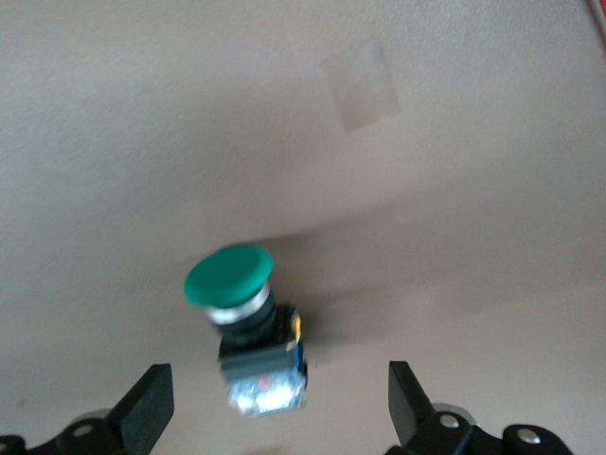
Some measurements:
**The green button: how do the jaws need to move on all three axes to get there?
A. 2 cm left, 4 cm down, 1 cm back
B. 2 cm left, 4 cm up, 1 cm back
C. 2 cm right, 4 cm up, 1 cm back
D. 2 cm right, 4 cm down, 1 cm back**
B

